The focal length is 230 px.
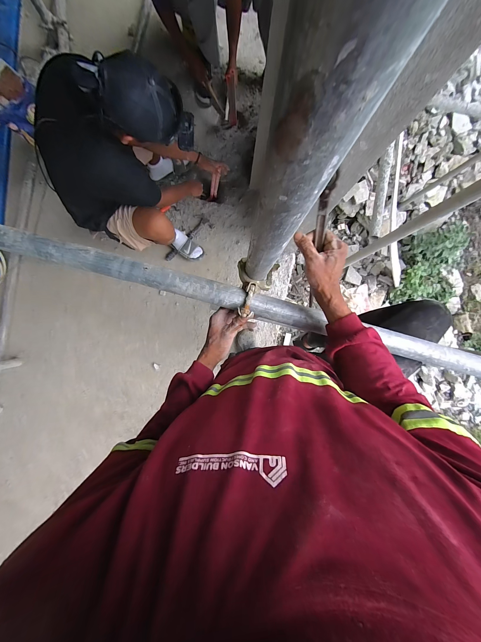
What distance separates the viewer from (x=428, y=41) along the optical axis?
0.343m

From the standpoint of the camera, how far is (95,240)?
135.9 cm

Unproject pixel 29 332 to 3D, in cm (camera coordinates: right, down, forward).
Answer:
(-124.2, 6.7, 134.5)

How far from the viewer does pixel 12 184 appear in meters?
1.330

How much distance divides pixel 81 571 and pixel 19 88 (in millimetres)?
1779

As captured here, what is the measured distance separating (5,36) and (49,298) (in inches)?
59.76

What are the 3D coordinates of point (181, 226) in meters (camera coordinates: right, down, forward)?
(-0.353, -0.568, 1.376)

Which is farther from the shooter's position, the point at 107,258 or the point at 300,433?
the point at 107,258

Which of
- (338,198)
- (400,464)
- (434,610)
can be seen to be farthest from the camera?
(338,198)

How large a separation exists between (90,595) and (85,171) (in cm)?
107.6

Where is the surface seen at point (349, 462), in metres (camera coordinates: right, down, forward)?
(0.093, 0.120, 0.195)

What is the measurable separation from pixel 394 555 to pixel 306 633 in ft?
0.218

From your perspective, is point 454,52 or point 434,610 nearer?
point 434,610

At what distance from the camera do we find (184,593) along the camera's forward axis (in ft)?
0.405

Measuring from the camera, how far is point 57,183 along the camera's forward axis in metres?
0.857

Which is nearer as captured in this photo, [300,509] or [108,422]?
[300,509]

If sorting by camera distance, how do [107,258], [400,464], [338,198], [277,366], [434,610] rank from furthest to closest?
[338,198] → [107,258] → [277,366] → [400,464] → [434,610]

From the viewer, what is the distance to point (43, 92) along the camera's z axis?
2.140 feet

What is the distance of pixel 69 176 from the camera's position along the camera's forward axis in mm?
825

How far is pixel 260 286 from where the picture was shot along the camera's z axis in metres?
0.477

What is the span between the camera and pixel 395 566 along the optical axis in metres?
0.127

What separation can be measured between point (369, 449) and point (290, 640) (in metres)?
0.143

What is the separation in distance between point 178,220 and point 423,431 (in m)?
1.449
